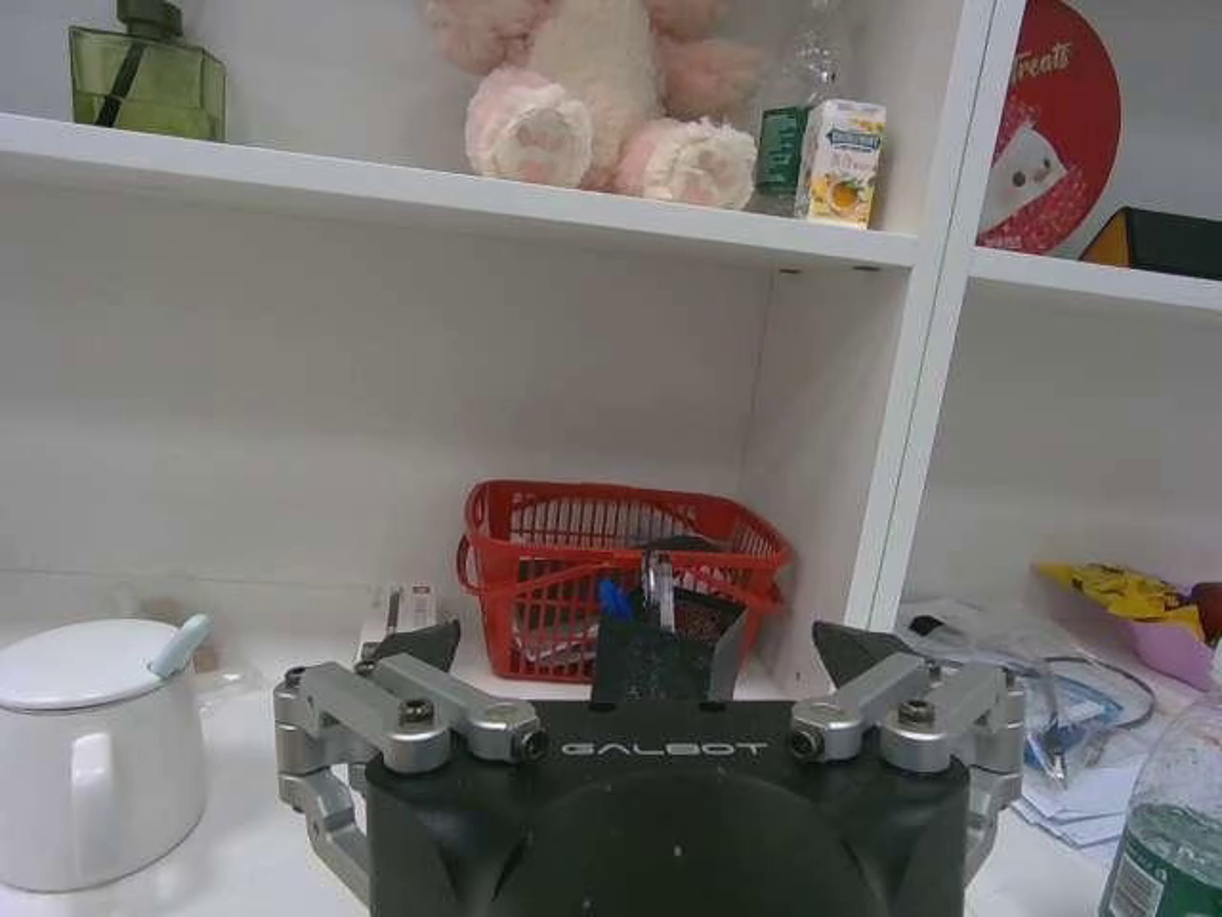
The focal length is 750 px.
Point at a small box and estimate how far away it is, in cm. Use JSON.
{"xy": [842, 148], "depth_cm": 46.7}
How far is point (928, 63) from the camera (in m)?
0.449
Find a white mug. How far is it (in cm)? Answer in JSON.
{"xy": [104, 791], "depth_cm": 30.7}
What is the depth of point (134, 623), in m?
0.387
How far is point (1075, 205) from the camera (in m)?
0.623
